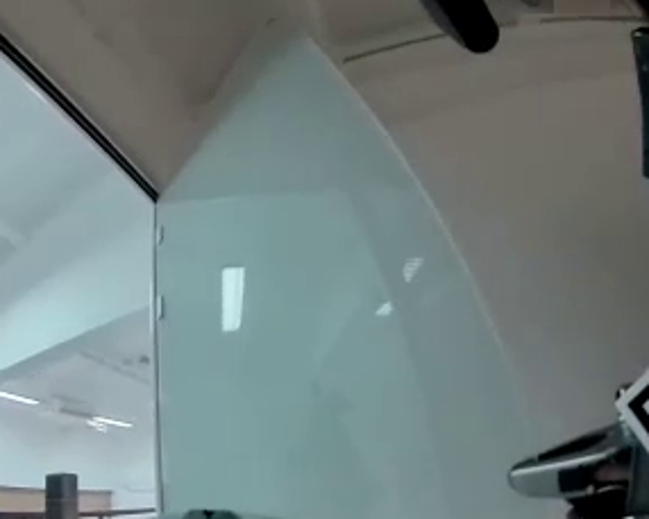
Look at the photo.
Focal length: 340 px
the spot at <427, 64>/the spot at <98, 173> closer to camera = The spot at <427, 64>
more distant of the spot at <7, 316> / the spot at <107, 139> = The spot at <7, 316>
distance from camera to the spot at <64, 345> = 1.79m
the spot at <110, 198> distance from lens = 2.39m
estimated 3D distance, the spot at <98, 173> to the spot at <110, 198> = 0.41m
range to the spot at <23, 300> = 2.10m
